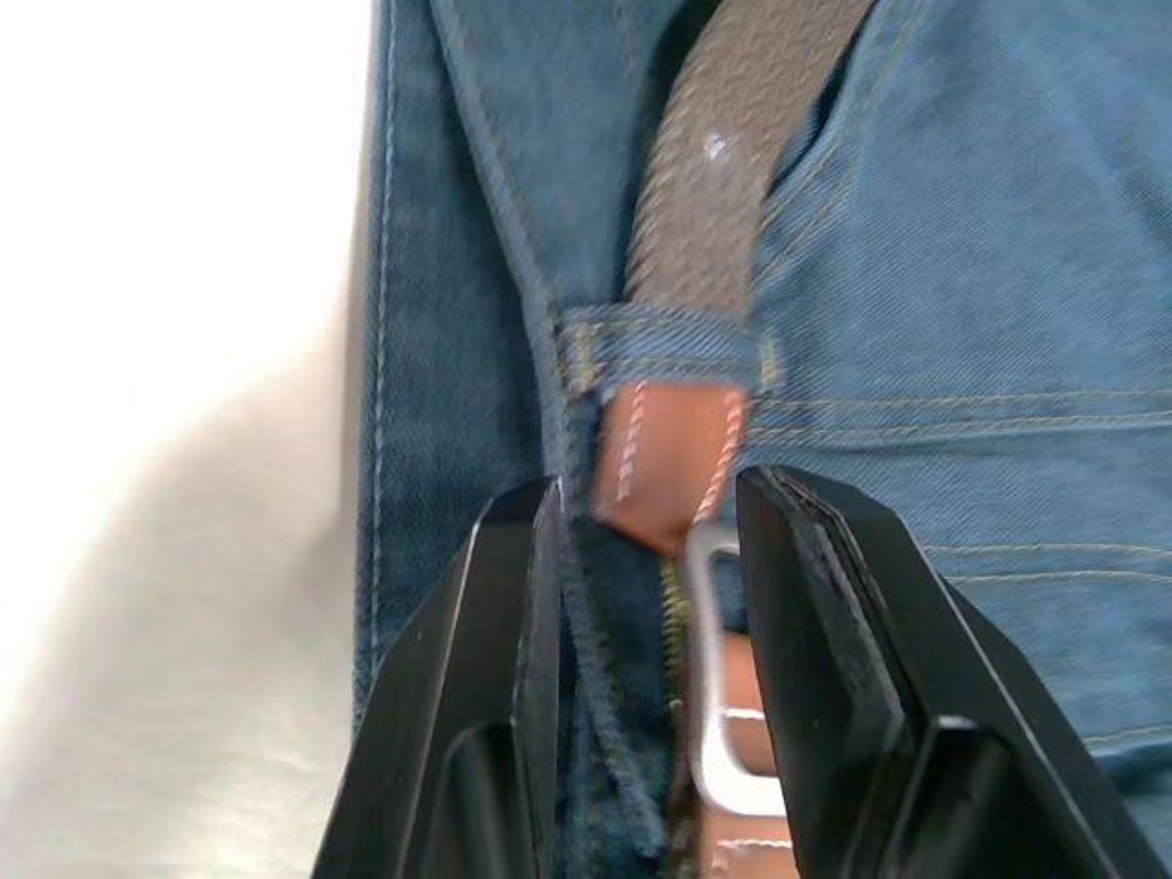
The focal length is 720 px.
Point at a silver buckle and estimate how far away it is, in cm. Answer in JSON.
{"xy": [738, 792], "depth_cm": 9.5}
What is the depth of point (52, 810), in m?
0.096
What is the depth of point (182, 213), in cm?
11.7
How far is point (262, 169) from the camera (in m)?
0.123
